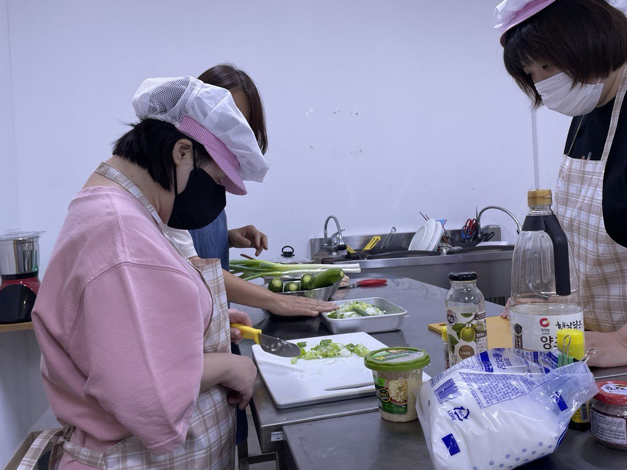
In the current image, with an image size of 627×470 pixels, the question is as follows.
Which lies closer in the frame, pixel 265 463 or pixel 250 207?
pixel 265 463

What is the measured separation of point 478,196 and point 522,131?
2.11ft

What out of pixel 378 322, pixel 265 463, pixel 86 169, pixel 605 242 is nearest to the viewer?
pixel 605 242

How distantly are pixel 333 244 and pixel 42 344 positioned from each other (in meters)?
2.80

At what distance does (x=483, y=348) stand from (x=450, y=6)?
365 cm

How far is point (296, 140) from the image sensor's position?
147 inches

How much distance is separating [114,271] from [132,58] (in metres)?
3.00

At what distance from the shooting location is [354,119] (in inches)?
150

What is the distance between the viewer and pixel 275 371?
1.21 metres

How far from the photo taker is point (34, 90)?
3338 millimetres

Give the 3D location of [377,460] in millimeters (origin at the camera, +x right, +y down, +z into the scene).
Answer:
(95, 334, 788)

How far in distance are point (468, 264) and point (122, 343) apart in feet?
9.17

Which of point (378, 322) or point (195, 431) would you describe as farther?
point (378, 322)

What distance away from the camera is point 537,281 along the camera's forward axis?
43.3 inches

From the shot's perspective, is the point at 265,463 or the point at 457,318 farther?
the point at 265,463

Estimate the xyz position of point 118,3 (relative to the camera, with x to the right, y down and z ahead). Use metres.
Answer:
(-1.27, -1.52, 3.44)

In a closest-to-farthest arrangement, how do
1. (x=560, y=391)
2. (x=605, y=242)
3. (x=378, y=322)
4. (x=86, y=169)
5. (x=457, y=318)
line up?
1. (x=560, y=391)
2. (x=457, y=318)
3. (x=605, y=242)
4. (x=378, y=322)
5. (x=86, y=169)

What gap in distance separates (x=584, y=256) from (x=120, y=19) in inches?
128

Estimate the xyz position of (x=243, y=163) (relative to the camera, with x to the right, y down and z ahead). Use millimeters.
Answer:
(-155, -157, 1163)

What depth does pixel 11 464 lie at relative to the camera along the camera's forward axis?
9.17 feet

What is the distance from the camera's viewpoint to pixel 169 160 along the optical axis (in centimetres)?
109

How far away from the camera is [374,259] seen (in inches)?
133

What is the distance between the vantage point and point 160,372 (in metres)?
0.89
